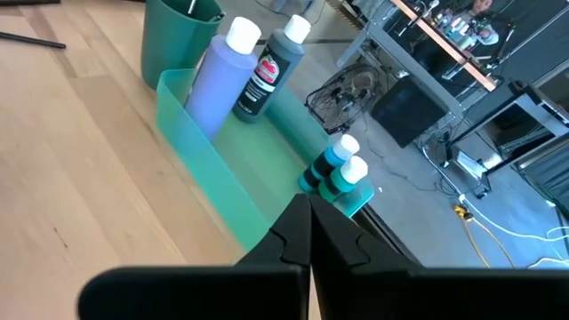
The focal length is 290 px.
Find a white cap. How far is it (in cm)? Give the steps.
Location: (244, 35)
Opposite edges: (235, 51), (250, 20)
Apparent size = √((250 - 235)² + (51 - 20)²) = 34 px
True size ≈ 3.1 cm
Depth = focal length · true size / apparent size = 290 · 3.1 / 34 = 26.4 cm
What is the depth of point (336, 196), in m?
0.365
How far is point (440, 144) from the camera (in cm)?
302.6
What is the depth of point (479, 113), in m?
2.991
